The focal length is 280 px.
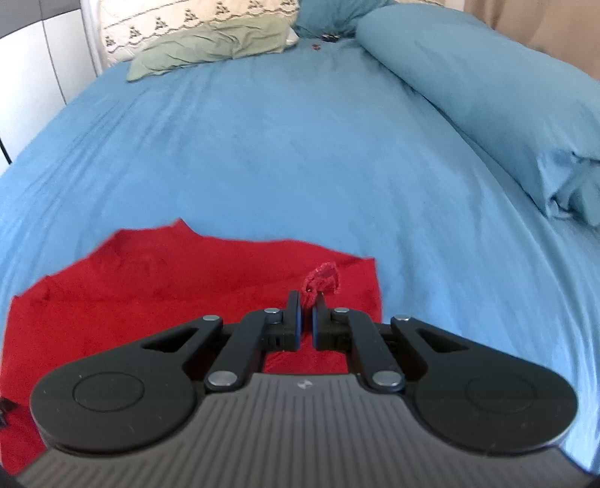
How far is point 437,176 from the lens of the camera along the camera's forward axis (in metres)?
0.296

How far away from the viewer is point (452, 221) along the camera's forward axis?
9.77 inches

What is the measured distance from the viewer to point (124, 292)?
0.180 m

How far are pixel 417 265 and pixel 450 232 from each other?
5.5 centimetres

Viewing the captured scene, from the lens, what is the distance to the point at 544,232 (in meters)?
0.225

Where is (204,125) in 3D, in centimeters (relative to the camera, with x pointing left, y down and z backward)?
(17.5, -19.4, -42.7)

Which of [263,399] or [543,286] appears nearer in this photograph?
[263,399]

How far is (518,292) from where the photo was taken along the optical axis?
188 mm

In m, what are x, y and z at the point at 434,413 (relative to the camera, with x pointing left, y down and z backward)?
(-0.026, 0.036, -0.044)

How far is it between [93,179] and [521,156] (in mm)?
615

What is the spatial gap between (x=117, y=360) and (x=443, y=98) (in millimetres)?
509

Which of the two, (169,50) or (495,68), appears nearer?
(495,68)

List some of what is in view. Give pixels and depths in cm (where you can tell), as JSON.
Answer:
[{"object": "red garment", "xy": [149, 284]}, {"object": "patterned pillow", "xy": [180, 18], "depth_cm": 76.7}, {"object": "rolled blue duvet", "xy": [488, 97], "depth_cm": 28.7}, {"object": "green pillowcase", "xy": [210, 45], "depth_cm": 67.4}]

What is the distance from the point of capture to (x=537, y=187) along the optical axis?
0.244 meters

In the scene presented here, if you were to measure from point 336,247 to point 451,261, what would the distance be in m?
0.103

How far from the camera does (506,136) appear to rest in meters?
0.272

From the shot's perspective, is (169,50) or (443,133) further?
(169,50)

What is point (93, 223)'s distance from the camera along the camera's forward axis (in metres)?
0.276
